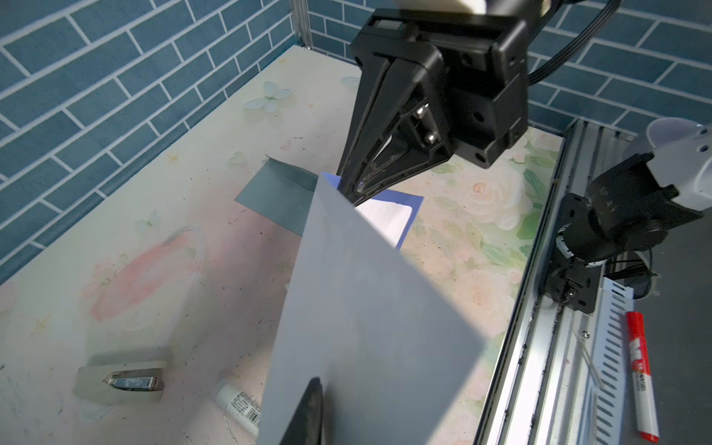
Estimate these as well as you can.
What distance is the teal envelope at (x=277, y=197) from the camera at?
469mm
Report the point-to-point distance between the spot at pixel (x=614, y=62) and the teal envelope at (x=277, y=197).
657mm
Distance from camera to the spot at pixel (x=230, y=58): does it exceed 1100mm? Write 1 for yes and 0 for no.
0
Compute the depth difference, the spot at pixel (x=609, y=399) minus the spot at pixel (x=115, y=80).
-125mm
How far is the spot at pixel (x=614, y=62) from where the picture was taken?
455mm
